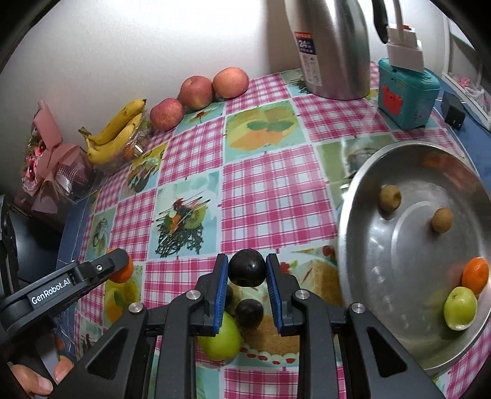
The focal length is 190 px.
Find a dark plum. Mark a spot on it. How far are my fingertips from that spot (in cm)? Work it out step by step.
Where the fingertips would meet: pixel (246, 263), depth ≈ 12.9 cm
Dark plum: pixel (247, 268), depth ≈ 11.4 cm
Ahead = object depth - fingertip depth = 11.4 - 12.9 = -1.5 cm
Right of the fingertips ≈ 0.1 cm
Down from the fingertips ≈ -0.1 cm
Total distance = √(ahead² + right² + down²) = √((-1.5)² + 0.1² + (-0.1)²) = 1.5 cm
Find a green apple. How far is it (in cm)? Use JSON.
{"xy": [222, 341], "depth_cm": 12.5}
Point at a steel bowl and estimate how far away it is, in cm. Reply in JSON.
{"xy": [362, 190], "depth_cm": 14.2}
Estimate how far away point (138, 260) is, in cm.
23.7
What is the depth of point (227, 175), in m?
0.239
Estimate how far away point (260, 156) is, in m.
0.232
